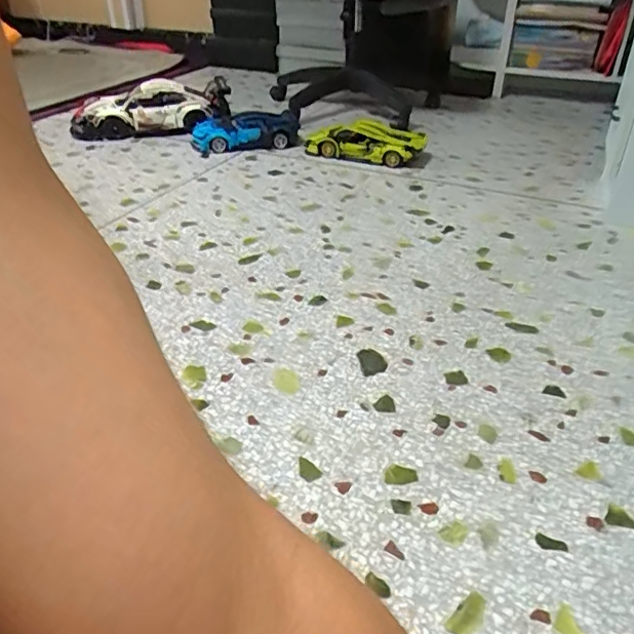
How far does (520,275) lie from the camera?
1.113 m

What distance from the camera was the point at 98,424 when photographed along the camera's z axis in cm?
13.4

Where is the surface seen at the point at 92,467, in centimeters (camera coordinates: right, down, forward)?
(-5.1, 3.4, 13.0)

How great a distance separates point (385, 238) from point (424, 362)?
1.415 ft

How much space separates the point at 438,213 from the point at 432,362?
0.589 m

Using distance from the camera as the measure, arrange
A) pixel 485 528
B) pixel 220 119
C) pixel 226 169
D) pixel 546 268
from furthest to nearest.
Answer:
pixel 220 119
pixel 226 169
pixel 546 268
pixel 485 528

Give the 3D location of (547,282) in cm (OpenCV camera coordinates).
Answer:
(44.2, -6.6, 110.0)

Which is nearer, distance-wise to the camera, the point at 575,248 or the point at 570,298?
the point at 570,298

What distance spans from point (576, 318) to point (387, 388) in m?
0.410

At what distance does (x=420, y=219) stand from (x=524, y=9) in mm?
1513

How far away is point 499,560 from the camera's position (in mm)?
607

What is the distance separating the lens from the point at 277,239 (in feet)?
4.143

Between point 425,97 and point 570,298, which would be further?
point 425,97

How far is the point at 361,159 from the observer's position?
1643 millimetres

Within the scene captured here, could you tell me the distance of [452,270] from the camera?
113.0 centimetres

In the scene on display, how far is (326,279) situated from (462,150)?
0.889 m

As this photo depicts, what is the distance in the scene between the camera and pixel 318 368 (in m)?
0.882

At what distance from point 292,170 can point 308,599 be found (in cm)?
156.9

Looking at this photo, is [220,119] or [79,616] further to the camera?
[220,119]

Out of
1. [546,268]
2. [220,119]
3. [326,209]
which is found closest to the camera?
[546,268]

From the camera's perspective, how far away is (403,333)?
0.961 metres

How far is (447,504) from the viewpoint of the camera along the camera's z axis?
26.28 inches

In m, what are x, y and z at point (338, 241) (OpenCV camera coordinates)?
(0.045, -0.162, 1.232)
